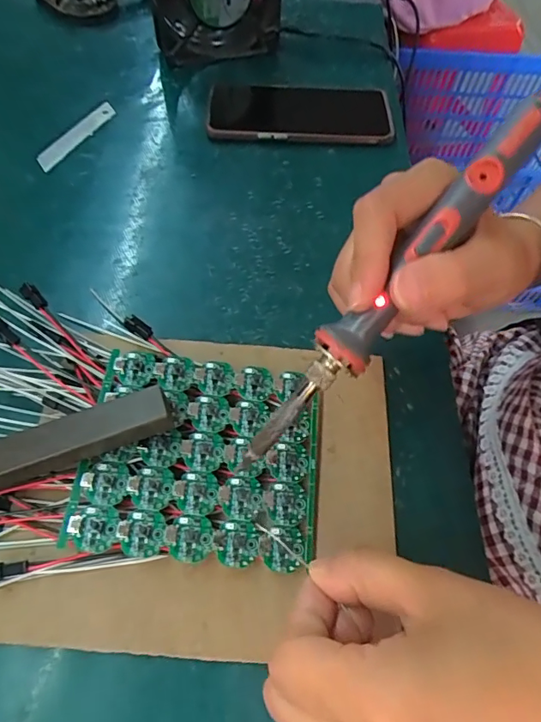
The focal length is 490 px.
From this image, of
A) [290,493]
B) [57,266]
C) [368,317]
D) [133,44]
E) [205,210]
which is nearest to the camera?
[368,317]

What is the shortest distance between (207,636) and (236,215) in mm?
287

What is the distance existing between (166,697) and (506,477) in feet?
0.752

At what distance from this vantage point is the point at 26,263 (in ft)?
1.145

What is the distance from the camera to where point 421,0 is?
1074 millimetres

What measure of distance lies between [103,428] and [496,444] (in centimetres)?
24.9

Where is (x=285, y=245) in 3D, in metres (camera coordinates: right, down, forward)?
(0.011, -0.086, 0.365)

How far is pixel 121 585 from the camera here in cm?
23.1

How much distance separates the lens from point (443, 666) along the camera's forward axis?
0.147 m

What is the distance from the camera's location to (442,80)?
1.215 meters

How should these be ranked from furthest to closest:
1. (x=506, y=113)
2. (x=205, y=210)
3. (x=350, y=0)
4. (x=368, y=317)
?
(x=506, y=113) > (x=350, y=0) > (x=205, y=210) > (x=368, y=317)

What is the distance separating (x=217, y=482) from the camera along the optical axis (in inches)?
9.78

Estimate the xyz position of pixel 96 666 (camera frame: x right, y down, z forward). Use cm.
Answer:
(-7.6, 13.4, 21.5)

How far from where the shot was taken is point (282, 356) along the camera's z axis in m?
0.309

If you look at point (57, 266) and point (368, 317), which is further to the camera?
point (57, 266)

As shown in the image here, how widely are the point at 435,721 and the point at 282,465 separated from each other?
0.134 metres

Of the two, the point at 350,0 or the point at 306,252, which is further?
the point at 350,0

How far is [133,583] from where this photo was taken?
9.13 inches

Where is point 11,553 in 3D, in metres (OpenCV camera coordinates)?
(-0.126, 0.093, 0.238)

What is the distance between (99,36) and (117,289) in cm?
37.4

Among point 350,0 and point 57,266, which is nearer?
point 57,266

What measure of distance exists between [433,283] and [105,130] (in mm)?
362

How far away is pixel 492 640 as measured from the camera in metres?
0.153
